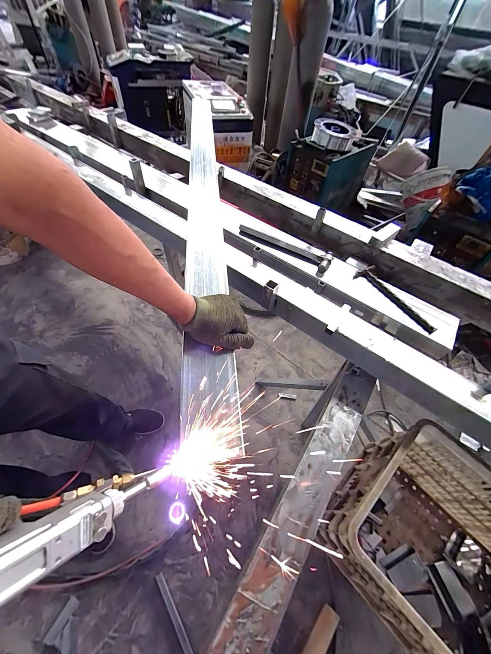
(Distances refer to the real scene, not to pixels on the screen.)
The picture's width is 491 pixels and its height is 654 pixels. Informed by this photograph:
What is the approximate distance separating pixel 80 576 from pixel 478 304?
155.1cm

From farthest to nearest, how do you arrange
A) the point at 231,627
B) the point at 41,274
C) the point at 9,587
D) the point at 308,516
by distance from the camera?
the point at 41,274 → the point at 308,516 → the point at 231,627 → the point at 9,587

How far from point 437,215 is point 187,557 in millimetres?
1818

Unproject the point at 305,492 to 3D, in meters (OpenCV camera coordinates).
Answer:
(0.123, 0.338, 0.502)

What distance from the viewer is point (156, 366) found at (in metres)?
1.320

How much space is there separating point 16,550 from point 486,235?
1.691 m

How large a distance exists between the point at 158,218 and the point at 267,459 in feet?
3.581

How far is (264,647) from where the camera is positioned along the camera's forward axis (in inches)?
14.72

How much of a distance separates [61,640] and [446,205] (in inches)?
89.57

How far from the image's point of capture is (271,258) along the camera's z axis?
0.845m

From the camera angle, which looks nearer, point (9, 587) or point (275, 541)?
point (9, 587)

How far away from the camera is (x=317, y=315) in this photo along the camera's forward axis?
64.5cm

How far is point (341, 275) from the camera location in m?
0.827

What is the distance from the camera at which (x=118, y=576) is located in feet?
2.724

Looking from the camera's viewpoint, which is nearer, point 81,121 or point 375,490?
point 375,490

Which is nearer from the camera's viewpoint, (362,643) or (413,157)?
(362,643)

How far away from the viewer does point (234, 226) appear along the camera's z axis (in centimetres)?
91.5

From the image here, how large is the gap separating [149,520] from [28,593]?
1.261ft

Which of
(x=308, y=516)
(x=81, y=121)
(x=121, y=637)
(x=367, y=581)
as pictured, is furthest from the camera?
(x=81, y=121)

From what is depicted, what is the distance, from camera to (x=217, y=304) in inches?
19.24

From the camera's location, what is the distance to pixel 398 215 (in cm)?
189.7

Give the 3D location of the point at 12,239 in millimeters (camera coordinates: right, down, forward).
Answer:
(-1473, -553, 1561)

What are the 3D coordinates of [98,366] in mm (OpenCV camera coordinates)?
(-773, 207, 1292)
